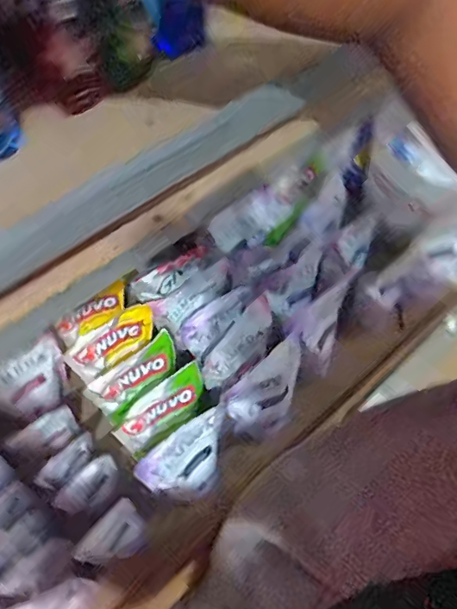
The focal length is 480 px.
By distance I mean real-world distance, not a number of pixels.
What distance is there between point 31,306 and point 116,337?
0.974 ft

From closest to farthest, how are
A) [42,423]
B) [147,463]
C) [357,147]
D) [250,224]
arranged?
[147,463] < [42,423] < [250,224] < [357,147]

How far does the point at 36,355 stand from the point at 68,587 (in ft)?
0.956

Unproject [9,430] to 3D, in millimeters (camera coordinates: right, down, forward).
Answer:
(-315, 181, 671)

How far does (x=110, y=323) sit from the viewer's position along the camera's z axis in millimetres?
648

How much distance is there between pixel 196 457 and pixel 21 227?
399 millimetres

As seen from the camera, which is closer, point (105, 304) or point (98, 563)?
point (98, 563)

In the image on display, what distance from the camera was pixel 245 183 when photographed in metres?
0.731

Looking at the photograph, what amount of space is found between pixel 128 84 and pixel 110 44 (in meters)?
0.034

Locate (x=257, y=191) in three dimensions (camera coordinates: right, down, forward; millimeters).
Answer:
(44, -174, 749)

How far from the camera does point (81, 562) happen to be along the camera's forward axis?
0.578 m

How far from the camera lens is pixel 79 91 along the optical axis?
43.8 cm

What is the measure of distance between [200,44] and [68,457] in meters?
0.515

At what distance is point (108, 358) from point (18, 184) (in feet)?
0.967

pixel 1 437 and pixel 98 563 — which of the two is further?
pixel 1 437

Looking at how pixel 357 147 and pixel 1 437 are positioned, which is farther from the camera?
pixel 357 147

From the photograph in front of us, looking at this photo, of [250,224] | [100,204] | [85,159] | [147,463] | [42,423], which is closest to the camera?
[100,204]

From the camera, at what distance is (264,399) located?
660 millimetres

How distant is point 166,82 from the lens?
441 mm

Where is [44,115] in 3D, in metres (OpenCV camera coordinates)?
(-0.171, -0.175, 0.443)

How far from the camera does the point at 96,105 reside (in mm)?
448

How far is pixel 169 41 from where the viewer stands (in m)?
0.417

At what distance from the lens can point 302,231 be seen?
0.794m
